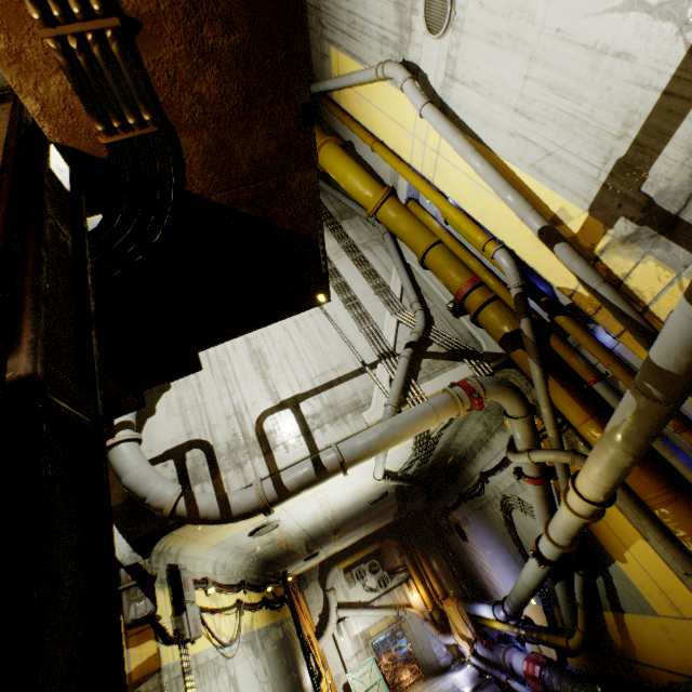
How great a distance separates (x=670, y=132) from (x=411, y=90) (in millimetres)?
4400

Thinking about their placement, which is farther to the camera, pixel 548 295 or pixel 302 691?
pixel 302 691

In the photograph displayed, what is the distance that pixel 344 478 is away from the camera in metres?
8.91

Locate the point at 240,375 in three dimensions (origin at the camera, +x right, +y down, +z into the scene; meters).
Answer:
(-2.41, 0.68, 7.92)

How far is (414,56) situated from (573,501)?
8.87 meters

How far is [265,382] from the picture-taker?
7.80 metres

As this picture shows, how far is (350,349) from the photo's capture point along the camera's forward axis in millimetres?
8086

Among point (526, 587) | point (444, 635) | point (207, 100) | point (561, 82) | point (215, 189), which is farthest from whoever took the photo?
point (444, 635)

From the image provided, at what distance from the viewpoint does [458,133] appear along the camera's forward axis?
6.09 meters

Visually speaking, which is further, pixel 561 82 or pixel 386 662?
pixel 386 662

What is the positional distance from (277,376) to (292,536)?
22.1 ft

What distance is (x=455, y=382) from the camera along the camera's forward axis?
751 cm

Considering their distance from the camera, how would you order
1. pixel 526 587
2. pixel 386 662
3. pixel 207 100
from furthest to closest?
pixel 386 662
pixel 526 587
pixel 207 100

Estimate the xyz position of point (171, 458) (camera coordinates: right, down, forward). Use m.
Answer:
(-3.47, 2.25, 6.88)

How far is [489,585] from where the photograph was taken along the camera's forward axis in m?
15.0

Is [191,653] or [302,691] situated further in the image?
[302,691]

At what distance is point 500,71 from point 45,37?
591 cm

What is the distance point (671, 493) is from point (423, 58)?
28.9 ft

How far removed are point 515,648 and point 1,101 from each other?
63.2 feet

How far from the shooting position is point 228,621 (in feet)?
27.0

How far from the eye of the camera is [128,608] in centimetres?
521

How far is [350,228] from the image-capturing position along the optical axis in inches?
427

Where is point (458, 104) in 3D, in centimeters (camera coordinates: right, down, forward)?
(209, -447, 640)
